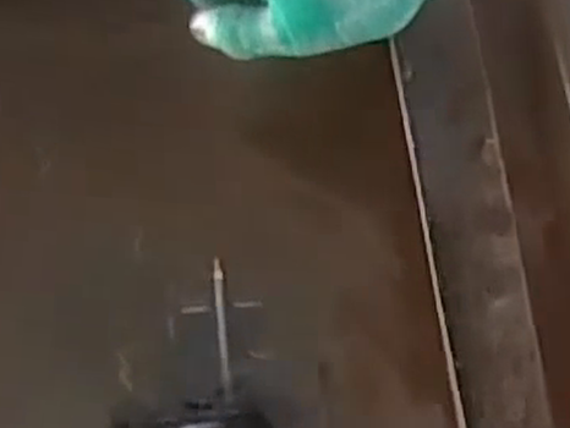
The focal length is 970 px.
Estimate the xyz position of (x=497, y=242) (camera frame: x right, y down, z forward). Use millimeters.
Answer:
(107, 15, 483)

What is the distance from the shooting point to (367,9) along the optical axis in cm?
44.8

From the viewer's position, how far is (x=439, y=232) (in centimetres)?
48.5

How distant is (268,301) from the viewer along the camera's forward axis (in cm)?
65.2

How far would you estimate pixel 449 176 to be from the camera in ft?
1.619

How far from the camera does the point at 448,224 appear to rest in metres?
0.485

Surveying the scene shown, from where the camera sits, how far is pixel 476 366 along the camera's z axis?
1.551 ft

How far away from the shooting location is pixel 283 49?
47.0cm

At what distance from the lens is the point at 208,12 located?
48.6 centimetres

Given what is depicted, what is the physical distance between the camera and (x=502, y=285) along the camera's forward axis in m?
0.479
